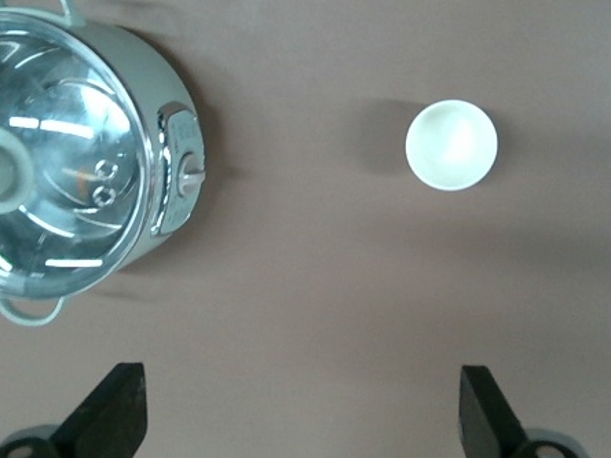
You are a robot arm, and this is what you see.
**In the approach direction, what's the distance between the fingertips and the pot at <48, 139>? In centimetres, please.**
approx. 34 cm

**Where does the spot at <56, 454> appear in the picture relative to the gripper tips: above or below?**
below

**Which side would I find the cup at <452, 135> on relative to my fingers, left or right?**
right

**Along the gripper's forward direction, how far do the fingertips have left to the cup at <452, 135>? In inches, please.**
approx. 13 in

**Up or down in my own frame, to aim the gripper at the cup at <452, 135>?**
up

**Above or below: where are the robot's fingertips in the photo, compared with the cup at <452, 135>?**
below

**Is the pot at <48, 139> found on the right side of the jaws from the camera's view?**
no

